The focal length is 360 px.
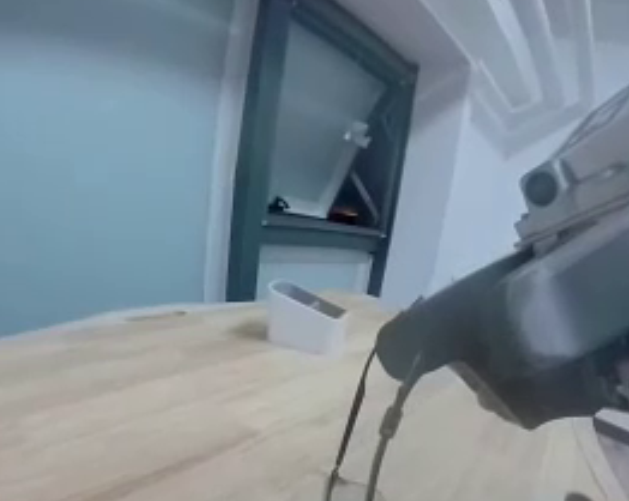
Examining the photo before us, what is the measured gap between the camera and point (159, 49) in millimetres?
1013

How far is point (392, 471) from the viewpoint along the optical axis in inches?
10.74

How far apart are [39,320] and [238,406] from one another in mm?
795

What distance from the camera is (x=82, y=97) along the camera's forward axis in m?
0.866

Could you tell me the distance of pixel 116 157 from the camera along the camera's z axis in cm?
96.0

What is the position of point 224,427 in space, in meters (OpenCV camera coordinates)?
(-0.087, 0.164, 0.306)

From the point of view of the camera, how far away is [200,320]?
0.651 m

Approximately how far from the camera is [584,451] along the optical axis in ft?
1.119

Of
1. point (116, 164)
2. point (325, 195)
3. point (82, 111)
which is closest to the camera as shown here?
point (82, 111)

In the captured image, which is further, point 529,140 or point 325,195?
point 529,140

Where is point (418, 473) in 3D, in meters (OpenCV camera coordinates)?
(0.098, 0.194, 0.274)

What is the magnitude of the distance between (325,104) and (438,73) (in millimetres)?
661

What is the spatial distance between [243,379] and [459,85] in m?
1.954

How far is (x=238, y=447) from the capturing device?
278 millimetres

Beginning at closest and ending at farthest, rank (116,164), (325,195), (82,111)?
(82,111), (116,164), (325,195)

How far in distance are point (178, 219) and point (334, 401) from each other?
2.993ft

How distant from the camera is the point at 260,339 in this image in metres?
0.588

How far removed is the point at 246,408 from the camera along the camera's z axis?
0.349 meters

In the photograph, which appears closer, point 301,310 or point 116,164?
point 301,310

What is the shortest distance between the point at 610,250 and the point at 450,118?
200.6cm

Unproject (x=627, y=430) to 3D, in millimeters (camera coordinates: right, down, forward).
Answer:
(2250, 1073, 1879)

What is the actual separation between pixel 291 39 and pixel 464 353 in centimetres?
162.1
